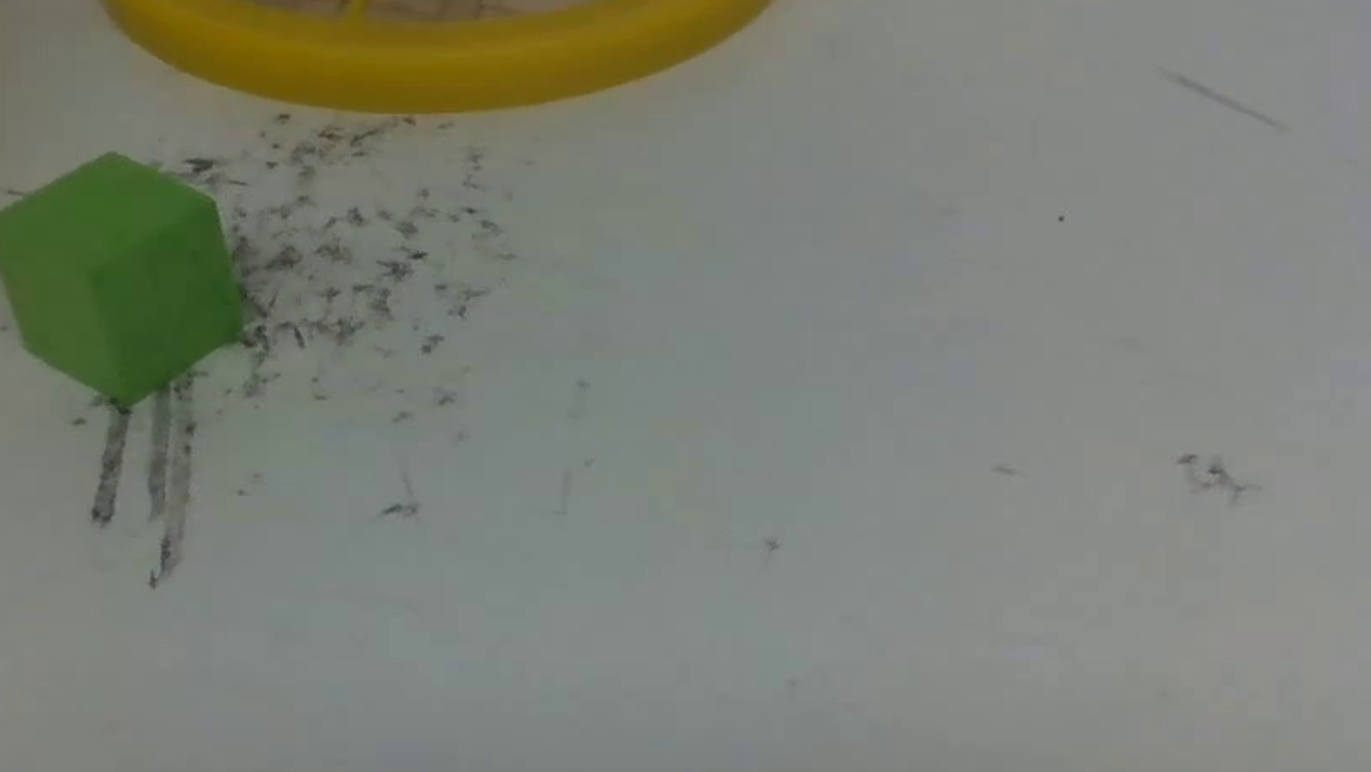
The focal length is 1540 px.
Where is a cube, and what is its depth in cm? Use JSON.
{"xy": [111, 254], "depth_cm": 30.5}
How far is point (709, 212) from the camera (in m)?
0.370
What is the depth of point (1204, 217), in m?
0.362
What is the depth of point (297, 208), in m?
0.376
